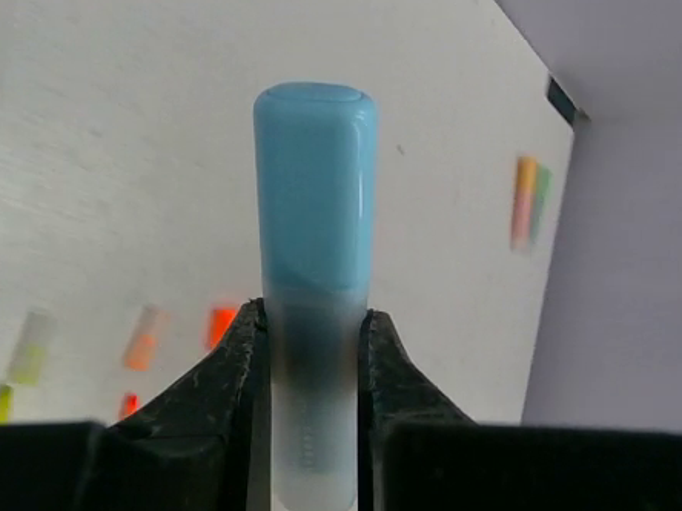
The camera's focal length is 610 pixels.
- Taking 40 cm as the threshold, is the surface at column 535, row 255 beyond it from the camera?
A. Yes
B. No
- A. Yes
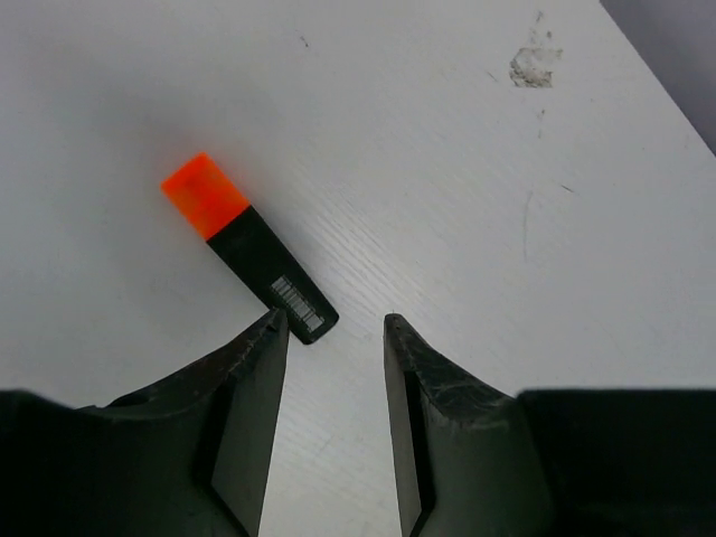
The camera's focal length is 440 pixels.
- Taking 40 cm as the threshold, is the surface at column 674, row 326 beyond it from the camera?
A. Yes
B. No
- B. No
